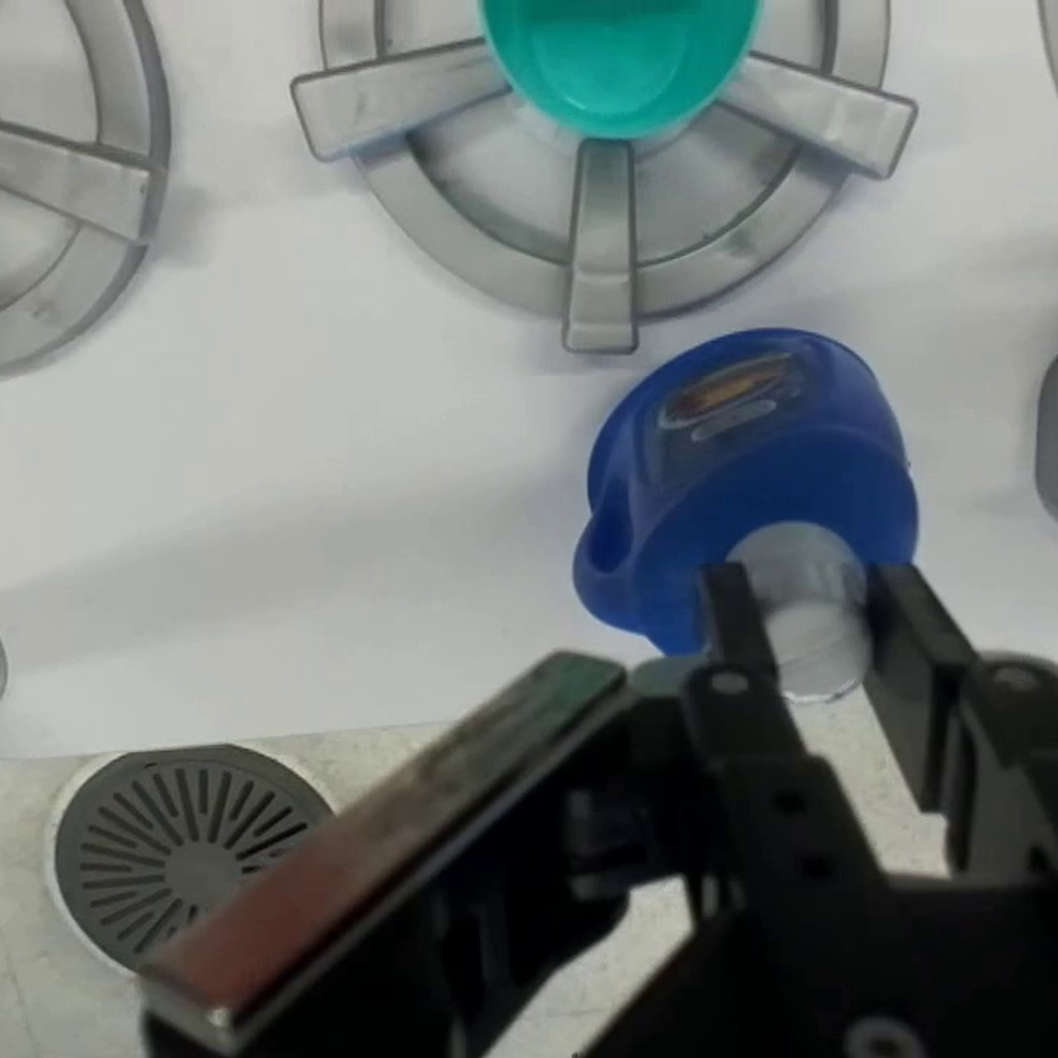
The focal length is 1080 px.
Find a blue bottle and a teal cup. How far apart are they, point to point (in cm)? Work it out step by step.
Blue bottle: pixel (751, 475), depth ≈ 19.0 cm
Teal cup: pixel (620, 63), depth ≈ 20.5 cm
Gap in the image plane ≈ 8.2 cm
Depth gap = 20.5 - 19.0 = 1.5 cm
Total distance = sqrt(gap in the image plane^2 + depth gap^2) = sqrt(8.2^2 + 1.5^2) = 8.3 cm
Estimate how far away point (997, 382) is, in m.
0.286
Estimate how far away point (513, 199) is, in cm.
26.3
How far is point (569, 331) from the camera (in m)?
0.254
